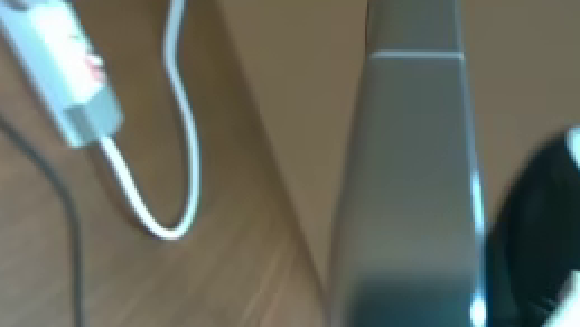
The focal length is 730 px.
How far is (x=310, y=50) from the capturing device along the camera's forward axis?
0.93 meters

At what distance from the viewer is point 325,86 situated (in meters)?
0.94

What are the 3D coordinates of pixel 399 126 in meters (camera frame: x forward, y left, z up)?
(0.069, -0.011, 0.004)

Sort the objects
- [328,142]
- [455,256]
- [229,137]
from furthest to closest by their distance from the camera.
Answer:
1. [328,142]
2. [229,137]
3. [455,256]

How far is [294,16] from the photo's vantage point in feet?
3.03

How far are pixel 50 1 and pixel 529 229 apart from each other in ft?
1.27

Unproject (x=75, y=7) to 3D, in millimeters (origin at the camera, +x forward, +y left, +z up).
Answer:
(606, 164, 121)

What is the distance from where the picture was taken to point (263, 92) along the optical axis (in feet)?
3.16

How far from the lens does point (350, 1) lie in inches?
35.53

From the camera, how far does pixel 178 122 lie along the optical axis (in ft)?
2.38

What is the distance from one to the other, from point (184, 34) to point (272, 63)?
0.557 ft

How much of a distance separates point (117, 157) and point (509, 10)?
0.52 metres

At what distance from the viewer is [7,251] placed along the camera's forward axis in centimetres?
44.9

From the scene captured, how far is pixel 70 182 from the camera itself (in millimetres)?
530

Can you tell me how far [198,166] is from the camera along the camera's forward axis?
72.6 centimetres

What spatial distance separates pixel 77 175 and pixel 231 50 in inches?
17.01

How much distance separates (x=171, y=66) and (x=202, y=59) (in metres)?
0.10

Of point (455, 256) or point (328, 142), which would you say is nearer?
point (455, 256)

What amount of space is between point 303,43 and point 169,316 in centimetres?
44.7

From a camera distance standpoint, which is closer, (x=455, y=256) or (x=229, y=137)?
(x=455, y=256)

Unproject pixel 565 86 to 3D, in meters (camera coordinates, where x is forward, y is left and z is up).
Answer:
(0.869, -0.343, 0.097)

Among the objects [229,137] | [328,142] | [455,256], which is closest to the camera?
[455,256]
